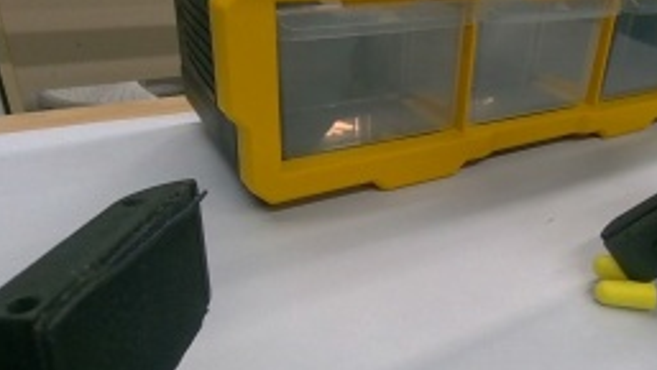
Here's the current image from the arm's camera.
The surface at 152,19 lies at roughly 51 inches from the camera.
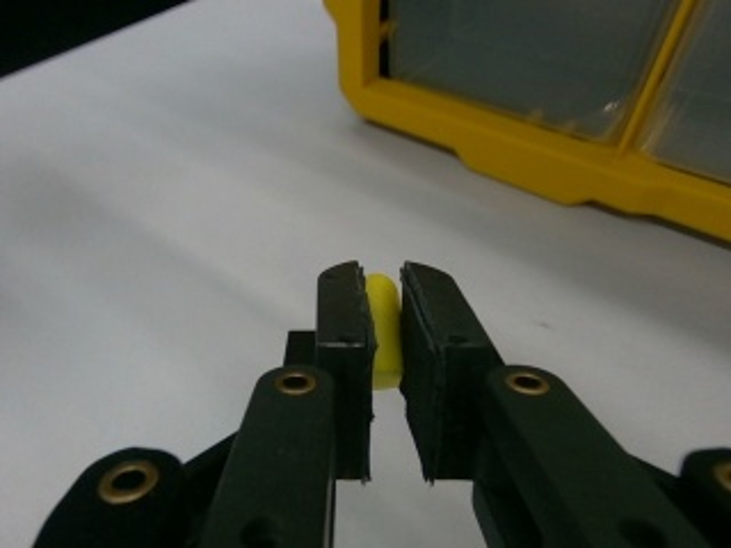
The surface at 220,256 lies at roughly 8 inches from the camera.
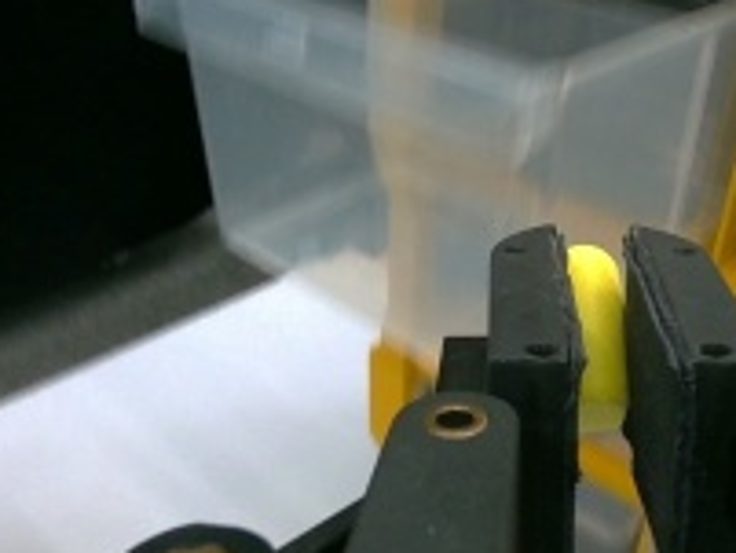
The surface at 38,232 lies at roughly 59 inches from the camera.
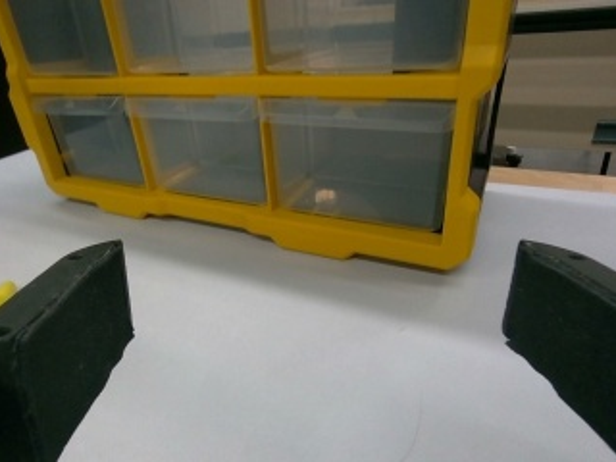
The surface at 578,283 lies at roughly 3 inches from the camera.
